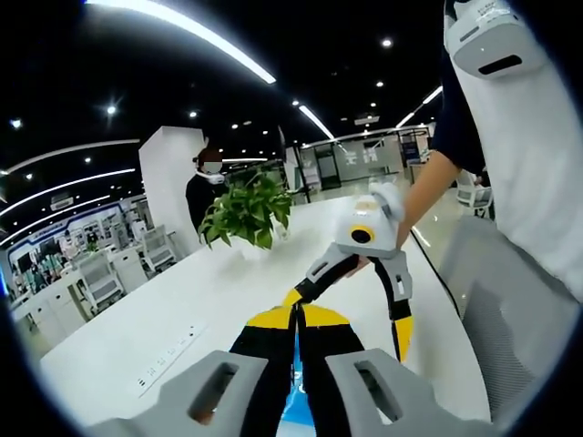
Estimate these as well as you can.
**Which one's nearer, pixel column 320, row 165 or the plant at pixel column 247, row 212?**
the plant at pixel column 247, row 212

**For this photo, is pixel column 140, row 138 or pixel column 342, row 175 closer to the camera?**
pixel column 140, row 138

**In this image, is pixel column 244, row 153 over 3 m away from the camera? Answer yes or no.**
yes

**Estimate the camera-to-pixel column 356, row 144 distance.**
5.19 m

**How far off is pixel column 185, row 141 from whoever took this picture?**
2.95 m

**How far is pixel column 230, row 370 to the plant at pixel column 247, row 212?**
0.63 m

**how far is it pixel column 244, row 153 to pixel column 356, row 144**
3.33 m

